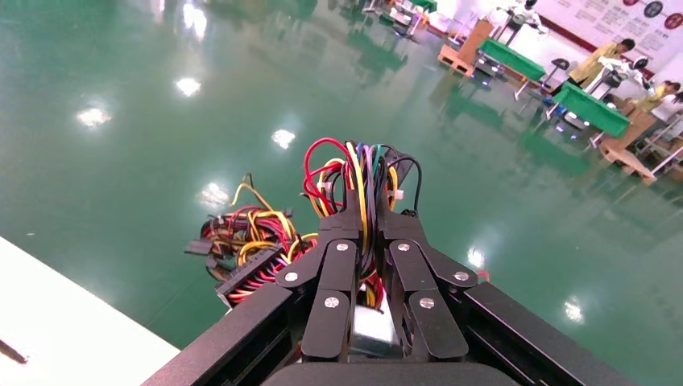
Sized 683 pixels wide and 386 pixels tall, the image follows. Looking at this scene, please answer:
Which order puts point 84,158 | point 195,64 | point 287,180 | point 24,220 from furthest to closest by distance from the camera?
point 195,64, point 287,180, point 84,158, point 24,220

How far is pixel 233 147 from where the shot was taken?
2.075m

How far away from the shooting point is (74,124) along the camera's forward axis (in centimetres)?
174.3

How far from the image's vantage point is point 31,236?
4.240ft

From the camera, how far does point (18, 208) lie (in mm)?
1349

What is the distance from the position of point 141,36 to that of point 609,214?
4794 mm

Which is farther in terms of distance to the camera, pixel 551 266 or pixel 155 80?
pixel 551 266

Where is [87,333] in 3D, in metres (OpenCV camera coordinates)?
(-0.375, 0.200, 0.507)

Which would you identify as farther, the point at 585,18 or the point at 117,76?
the point at 585,18

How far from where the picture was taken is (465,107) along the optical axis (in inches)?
178.15

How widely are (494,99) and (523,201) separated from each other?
99.61 inches

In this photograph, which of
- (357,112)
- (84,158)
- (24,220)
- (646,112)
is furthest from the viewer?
(646,112)

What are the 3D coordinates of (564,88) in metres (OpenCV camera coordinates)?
(3.769, -1.854, 5.976)

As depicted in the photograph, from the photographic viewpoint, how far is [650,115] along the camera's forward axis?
19.361 ft

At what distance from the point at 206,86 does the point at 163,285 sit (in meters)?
1.561

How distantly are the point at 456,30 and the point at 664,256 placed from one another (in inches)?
200.94

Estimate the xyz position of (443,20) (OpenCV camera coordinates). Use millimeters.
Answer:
(1905, -3397, 6722)

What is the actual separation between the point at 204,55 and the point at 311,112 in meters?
0.940

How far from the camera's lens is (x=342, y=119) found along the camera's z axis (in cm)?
288.4

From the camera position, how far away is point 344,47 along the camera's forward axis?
4.107 meters

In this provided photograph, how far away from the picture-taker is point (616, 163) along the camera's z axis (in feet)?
18.824

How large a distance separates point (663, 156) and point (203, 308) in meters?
8.112

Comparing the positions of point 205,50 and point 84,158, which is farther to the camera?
point 205,50
